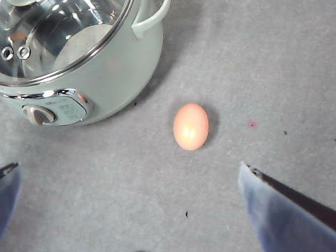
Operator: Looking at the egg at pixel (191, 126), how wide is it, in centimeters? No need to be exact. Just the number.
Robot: 4
